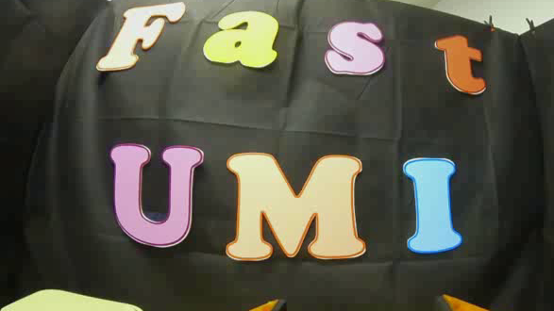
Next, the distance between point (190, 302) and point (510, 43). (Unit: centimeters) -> approximately 136.8 cm
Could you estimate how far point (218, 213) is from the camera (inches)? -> approximately 29.1 in
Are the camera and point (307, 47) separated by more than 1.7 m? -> no
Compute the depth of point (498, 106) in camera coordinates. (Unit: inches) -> approximately 28.0 in
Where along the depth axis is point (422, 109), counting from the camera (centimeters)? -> approximately 77.5 cm
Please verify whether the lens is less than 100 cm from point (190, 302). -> yes
